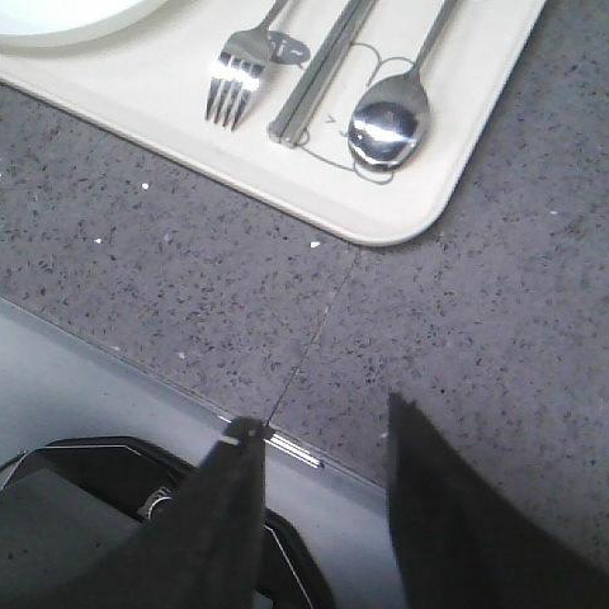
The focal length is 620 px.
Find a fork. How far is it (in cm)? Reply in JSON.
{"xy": [237, 69], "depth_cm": 31.4}
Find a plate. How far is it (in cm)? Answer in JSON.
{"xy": [6, 22], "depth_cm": 33.4}
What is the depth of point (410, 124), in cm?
30.1
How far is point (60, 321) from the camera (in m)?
0.285
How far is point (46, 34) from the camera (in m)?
0.315
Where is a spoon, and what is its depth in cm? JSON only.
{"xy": [390, 123], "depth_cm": 30.1}
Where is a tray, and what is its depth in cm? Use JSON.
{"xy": [136, 81], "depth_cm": 32.3}
